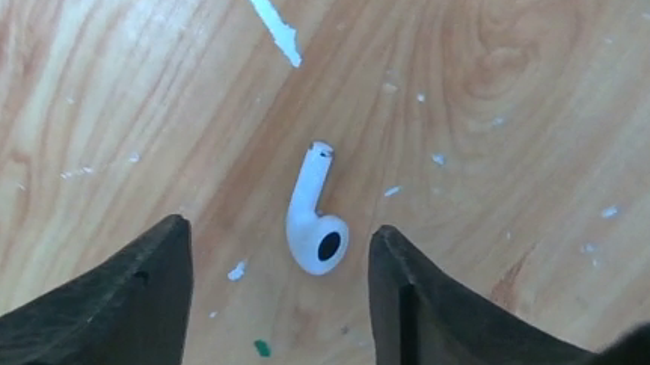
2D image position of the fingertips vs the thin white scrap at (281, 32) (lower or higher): Lower.
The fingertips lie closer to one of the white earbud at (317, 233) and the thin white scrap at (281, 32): the white earbud.
